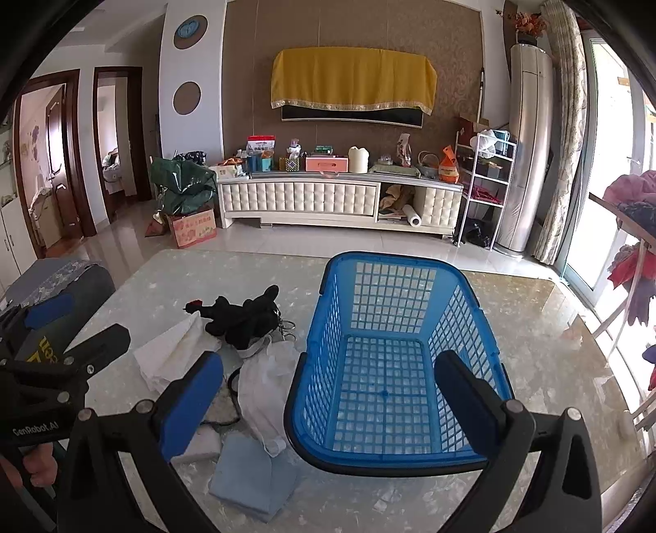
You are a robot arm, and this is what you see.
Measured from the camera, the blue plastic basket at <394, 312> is 0.37 m away.
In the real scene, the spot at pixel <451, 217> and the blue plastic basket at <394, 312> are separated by 1.59 m, point to point.
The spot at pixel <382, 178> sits 1.53 m from the camera.
